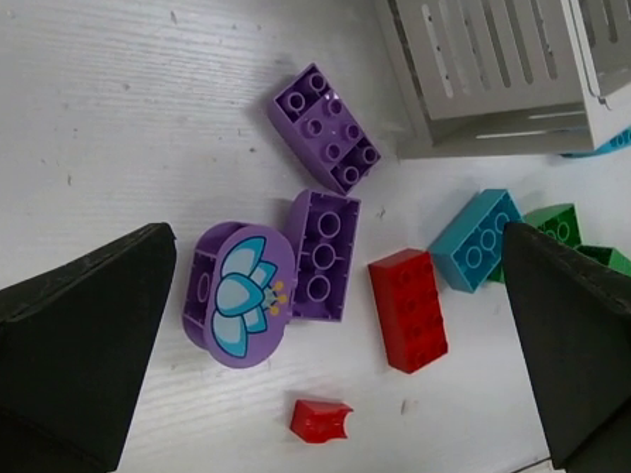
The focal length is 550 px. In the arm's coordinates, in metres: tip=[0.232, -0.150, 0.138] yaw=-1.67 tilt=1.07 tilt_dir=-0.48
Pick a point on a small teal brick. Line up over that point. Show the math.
Small teal brick: at (466, 252)
Where the gripper would land: (186, 226)
Offset right in the picture ≈ 0.164 m
Offset up in the picture ≈ -0.019 m
Picture right, in the arm's axes = (cos(yaw), sin(yaw)) = (cos(-1.67), sin(-1.67)) = (-0.099, -0.995)
Picture up, in the arm's axes = (-sin(yaw), cos(yaw)) = (0.995, -0.099)
Move = offset right · picture right + offset up · picture up = 0.164 · (-0.099, -0.995) + (-0.019) · (0.995, -0.099) = (-0.035, -0.161) m
Target = tip + move = (0.232, -0.150) + (-0.035, -0.161) = (0.197, -0.311) m
Length of the move = √((-0.035)² + (-0.161)²) = 0.165 m
Lined up to begin with (within 0.02 m)? 0.165 ≥ 0.02, so no
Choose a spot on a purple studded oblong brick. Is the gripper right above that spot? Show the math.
Purple studded oblong brick: at (309, 113)
Where the gripper would land: (186, 226)
Offset right in the picture ≈ 0.055 m
Offset up in the picture ≈ 0.055 m
Picture right, in the arm's axes = (cos(yaw), sin(yaw)) = (cos(-1.67), sin(-1.67)) = (-0.099, -0.995)
Picture up, in the arm's axes = (-sin(yaw), cos(yaw)) = (0.995, -0.099)
Move = offset right · picture right + offset up · picture up = 0.055 · (-0.099, -0.995) + 0.055 · (0.995, -0.099) = (0.049, -0.060) m
Target = tip + move = (0.232, -0.150) + (0.049, -0.060) = (0.281, -0.210) m
Length of the move = √(0.049² + (-0.060)²) = 0.077 m
Lined up (within 0.02 m)? 0.077 ≥ 0.02, so no
